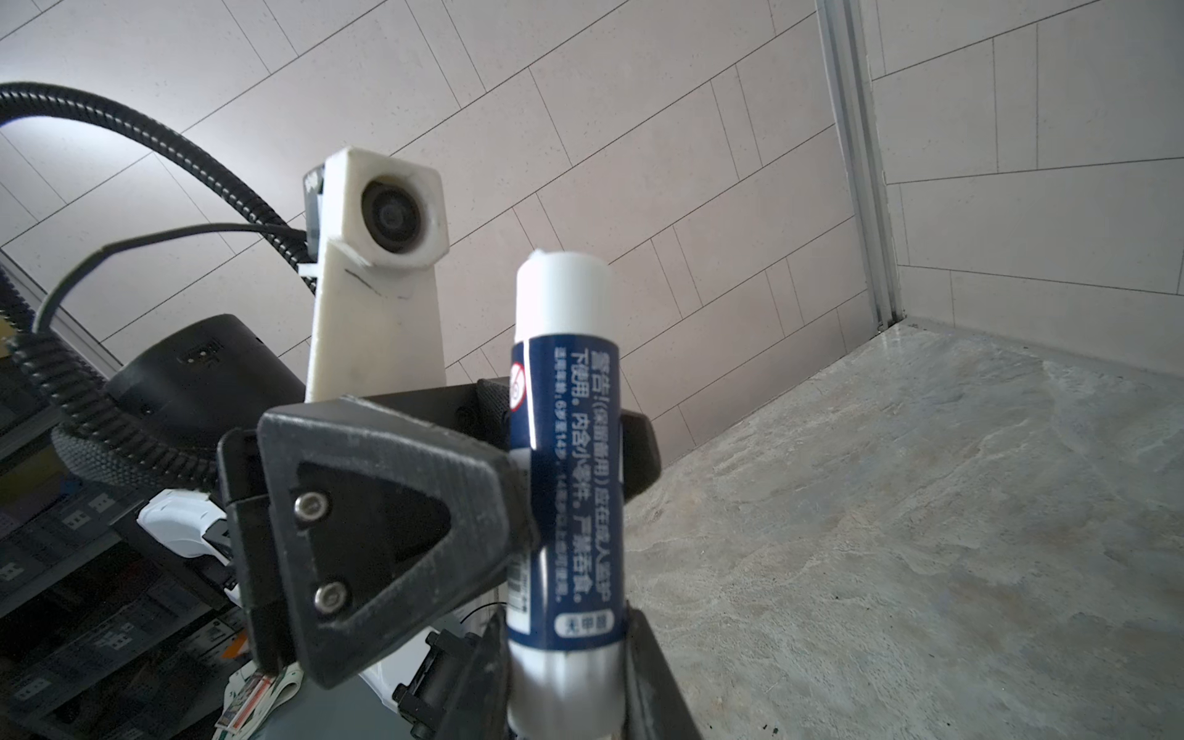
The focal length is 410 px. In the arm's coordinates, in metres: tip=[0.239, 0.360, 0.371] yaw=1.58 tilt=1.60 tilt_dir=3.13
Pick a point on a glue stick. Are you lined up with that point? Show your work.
Glue stick: at (565, 612)
Going straight down, the gripper lands at: (566, 637)
Gap right in the picture ≈ 0.009 m
Gap up in the picture ≈ -0.010 m (as if seen from straight overhead; perspective puts the point's pixel above the landing spot)
Picture right, in the arm's axes = (cos(yaw), sin(yaw)) = (cos(1.58), sin(1.58)) = (-0.009, 1.000)
Picture up, in the arm's axes = (-sin(yaw), cos(yaw)) = (-1.000, -0.009)
Move = gap right × picture right + gap up × picture up = 0.009 × (-0.009, 1.000) + (-0.010) × (-1.000, -0.009) = (0.010, 0.009) m
Goal = tip + move = (0.239, 0.360) + (0.010, 0.009) = (0.249, 0.369) m
Distance to move = √(0.010² + 0.009²) = 0.013 m
Lined up (within 0.02 m)? 0.013 < 0.02, so yes
